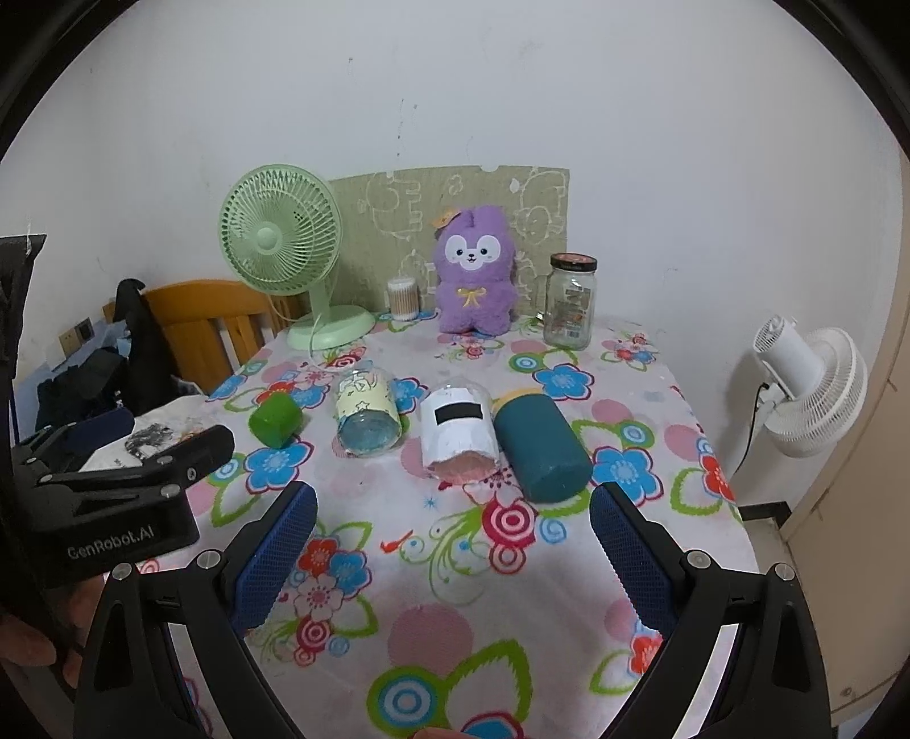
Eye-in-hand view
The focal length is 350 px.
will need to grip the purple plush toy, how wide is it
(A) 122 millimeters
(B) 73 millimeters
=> (A) 122 millimeters
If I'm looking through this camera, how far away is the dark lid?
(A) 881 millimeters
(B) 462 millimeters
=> (B) 462 millimeters
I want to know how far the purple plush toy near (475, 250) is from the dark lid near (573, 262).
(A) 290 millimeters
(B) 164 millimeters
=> (B) 164 millimeters
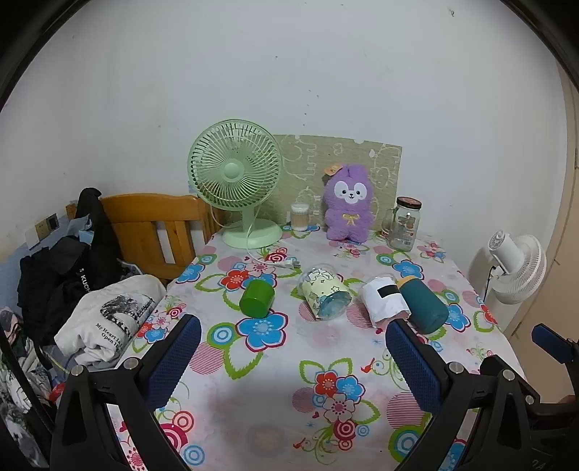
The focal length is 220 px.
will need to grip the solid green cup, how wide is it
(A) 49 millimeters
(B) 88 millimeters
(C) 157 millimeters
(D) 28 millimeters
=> (A) 49 millimeters
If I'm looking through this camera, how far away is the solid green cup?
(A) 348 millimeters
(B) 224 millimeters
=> (A) 348 millimeters
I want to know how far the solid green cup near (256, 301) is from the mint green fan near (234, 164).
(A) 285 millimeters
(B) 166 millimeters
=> (A) 285 millimeters
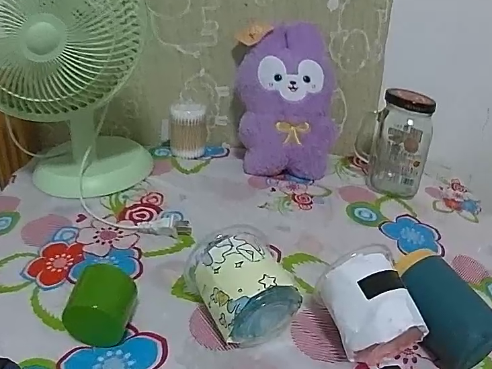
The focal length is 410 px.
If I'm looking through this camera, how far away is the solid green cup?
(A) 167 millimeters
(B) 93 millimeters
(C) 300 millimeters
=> (C) 300 millimeters
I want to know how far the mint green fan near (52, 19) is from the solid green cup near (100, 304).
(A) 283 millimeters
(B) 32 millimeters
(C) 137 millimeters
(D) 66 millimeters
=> (A) 283 millimeters
